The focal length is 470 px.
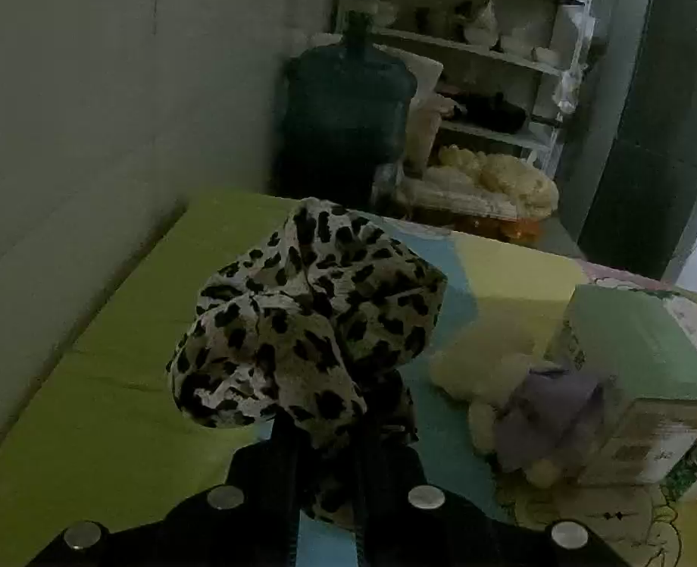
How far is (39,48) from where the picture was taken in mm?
164

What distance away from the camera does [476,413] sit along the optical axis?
0.717 feet

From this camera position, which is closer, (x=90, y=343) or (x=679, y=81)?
(x=90, y=343)

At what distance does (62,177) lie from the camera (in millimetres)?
215

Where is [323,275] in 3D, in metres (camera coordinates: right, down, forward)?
(-0.007, -0.002, 0.125)

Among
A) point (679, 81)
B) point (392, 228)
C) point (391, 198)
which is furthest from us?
point (679, 81)

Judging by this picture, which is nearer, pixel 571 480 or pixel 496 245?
pixel 571 480

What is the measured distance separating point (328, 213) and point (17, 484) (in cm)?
18.0

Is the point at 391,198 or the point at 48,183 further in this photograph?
the point at 391,198

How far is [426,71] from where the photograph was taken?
1163mm

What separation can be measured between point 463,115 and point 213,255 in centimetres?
176.7

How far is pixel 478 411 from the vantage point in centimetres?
21.8

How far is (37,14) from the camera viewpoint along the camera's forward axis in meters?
0.15

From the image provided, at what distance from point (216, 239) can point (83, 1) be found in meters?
0.20

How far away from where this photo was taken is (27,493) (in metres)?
0.15

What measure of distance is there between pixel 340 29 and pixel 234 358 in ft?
5.98

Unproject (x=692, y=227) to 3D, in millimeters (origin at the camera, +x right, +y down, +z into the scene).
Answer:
(1706, -279, 1830)

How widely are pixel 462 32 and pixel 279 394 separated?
194.1 cm

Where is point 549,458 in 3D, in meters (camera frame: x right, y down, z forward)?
(0.091, 0.078, 0.185)

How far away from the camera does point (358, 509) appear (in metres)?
0.08

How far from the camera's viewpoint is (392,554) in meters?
0.07

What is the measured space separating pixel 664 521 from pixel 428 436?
0.14m

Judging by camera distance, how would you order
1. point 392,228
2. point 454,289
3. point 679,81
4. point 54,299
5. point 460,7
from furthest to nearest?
1. point 460,7
2. point 679,81
3. point 392,228
4. point 454,289
5. point 54,299
